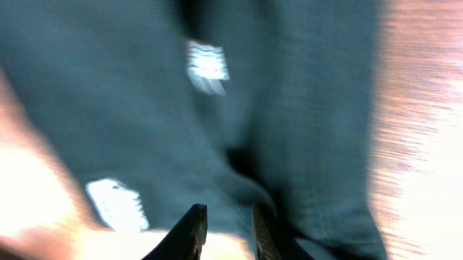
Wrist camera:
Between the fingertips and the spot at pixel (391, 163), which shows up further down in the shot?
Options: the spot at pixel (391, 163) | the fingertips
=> the fingertips
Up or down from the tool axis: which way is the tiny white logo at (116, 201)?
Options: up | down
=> down
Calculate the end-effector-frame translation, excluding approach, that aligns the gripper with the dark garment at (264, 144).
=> 0.7 inches to the right; 0.7 inches up.
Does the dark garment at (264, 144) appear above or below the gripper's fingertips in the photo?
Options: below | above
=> above
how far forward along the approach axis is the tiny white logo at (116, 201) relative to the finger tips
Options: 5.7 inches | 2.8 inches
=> 2.8 inches
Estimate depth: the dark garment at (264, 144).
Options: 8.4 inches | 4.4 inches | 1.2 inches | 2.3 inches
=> 4.4 inches
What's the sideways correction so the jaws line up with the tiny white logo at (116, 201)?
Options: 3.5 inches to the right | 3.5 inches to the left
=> 3.5 inches to the left
